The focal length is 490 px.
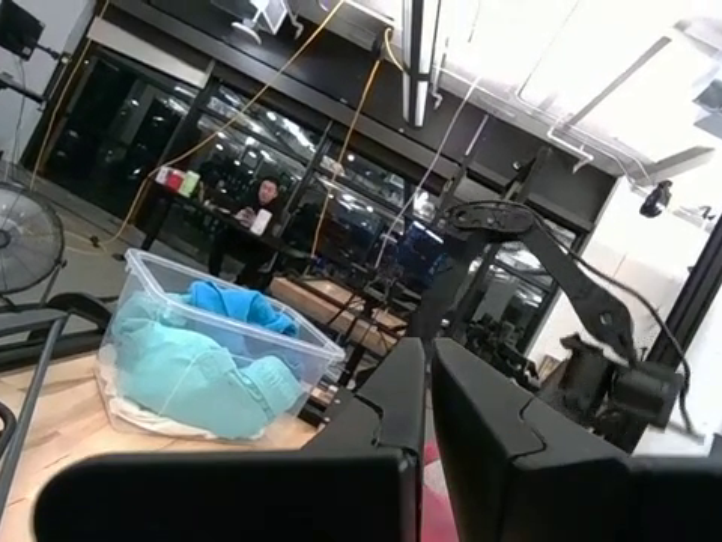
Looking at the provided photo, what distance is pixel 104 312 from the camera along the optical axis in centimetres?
68.3

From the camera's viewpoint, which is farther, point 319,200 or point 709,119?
point 319,200

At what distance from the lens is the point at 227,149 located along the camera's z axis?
4.88 m

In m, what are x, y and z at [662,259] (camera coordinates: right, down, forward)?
(2.786, -0.105, 4.320)

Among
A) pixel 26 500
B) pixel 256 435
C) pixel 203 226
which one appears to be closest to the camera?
pixel 26 500

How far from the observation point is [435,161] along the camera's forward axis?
4.80 metres

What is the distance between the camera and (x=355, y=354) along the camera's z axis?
2.12m

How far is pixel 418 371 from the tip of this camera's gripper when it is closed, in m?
0.03

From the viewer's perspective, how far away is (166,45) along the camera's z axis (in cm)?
499.8

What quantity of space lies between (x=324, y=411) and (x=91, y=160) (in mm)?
5152

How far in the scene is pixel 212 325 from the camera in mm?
539

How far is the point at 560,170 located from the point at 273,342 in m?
4.73

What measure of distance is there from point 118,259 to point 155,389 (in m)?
4.24

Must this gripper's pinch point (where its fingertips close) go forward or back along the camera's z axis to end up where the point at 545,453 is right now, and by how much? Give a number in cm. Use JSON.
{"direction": "back", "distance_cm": 5.2}

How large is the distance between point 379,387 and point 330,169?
4886 millimetres

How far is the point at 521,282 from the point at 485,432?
496.0 centimetres

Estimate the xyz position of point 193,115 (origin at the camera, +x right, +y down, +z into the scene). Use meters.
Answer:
(-1.656, -1.546, 4.938)

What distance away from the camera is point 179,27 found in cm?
498.5

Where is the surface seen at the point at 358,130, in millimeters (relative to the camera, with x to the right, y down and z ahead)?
(-14, -1393, 4852)

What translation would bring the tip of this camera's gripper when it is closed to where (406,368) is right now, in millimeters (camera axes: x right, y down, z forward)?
(-8, -3, -22)

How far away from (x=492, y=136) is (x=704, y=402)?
2946 mm

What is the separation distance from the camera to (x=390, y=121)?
190.05 inches

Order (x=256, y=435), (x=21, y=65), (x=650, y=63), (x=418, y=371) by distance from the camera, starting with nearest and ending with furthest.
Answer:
(x=418, y=371) < (x=256, y=435) < (x=650, y=63) < (x=21, y=65)

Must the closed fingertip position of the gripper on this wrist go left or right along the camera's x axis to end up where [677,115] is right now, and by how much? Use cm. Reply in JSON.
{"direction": "right", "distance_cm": 229.9}

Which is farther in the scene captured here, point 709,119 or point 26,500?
point 709,119

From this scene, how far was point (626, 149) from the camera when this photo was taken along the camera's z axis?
164.93 inches

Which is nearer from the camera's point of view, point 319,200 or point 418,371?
point 418,371
